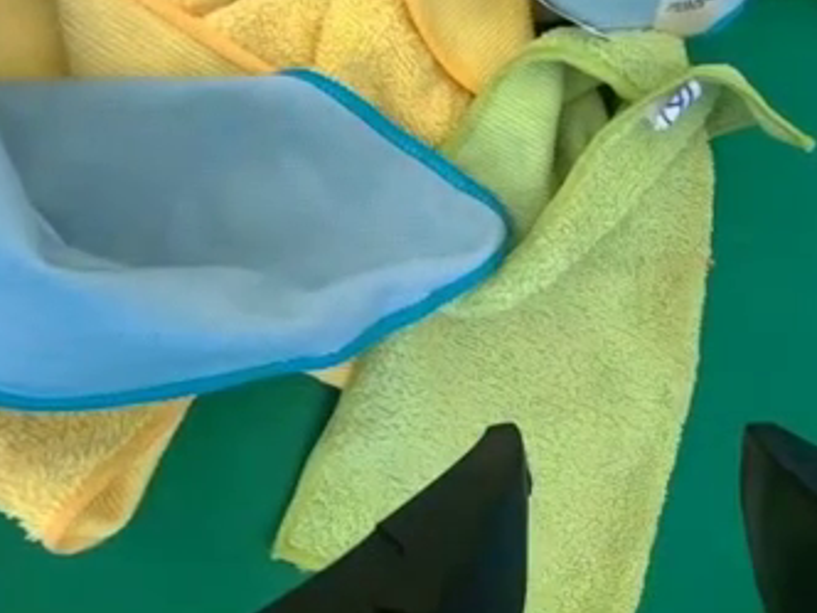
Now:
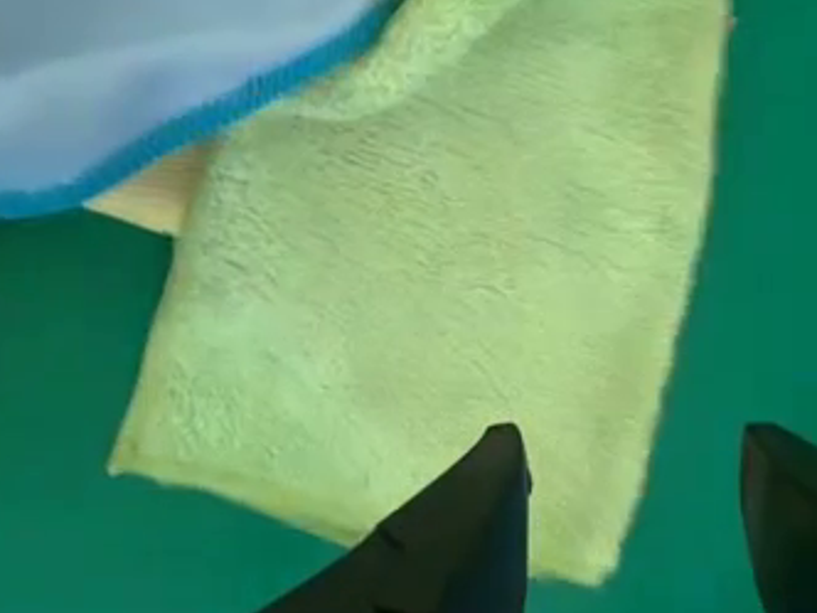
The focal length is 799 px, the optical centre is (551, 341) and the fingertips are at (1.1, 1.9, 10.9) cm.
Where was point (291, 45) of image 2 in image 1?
[456, 271]
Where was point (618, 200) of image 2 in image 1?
[635, 378]
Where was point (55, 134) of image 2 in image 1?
[336, 322]
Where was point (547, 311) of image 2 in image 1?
[580, 455]
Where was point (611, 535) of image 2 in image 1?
out of view
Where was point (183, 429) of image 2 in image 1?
[322, 530]
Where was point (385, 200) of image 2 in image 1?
[478, 370]
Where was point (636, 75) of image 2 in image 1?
[650, 294]
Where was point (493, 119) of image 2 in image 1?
[554, 318]
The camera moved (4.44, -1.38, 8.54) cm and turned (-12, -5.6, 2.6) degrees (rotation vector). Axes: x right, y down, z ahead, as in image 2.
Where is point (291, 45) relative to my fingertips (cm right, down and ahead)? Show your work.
Match in image 1: (456, 271)
Lens distortion: small
Without the rotation = (456, 271) rotated by (12, 5.6, -2.6) degrees = (525, 101)
Parallax in x = 525 - 291 = 234 px
Pixels from centre = 525 - 551 = -26 px
Depth = (focal length * move right - pixels from centre * move ahead) / parallax = (799 * 4.44 - (-26) * 8.54) / 234 = (3547.56 - (-222.04)) / 234 = 3769.6 / 234 = 16.1 cm
Right of the camera = (x - centre x) * depth / focal length = (291 - 551) * 16.1 / 799 = -5.2 cm
Down from the camera = (y - centre y) * depth / focal length = (45 - 341) * 16.1 / 799 = -6.0 cm
Offset = (right, down, depth) - fingertips = (-5.2, -6.0, 16.1) - (1.1, 1.9, 10.9) = (-6.3, -7.9, 5.2) cm
Between the fingers? no
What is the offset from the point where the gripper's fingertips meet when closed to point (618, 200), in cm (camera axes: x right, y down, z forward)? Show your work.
Match in image 1: (635, 378)
Lens distortion: small
Without the rotation = (635, 378) rotated by (12, 5.6, -2.6) degrees = (715, 203)
Parallax in x = 715 - 618 = 97 px
Pixels from centre = 715 - 551 = 164 px
Depth = (focal length * move right - pixels from centre * move ahead) / parallax = (799 * 4.44 - 164 * 8.54) / 97 = (3547.56 - 1400.56) / 97 = 2147 / 97 = 22.1 cm
Right of the camera = (x - centre x) * depth / focal length = (618 - 551) * 22.1 / 799 = 1.9 cm
Down from the camera = (y - centre y) * depth / focal length = (200 - 341) * 22.1 / 799 = -3.9 cm
Offset = (right, down, depth) - fingertips = (1.9, -3.9, 22.1) - (1.1, 1.9, 10.9) = (0.8, -5.8, 11.2) cm
Between the fingers? no
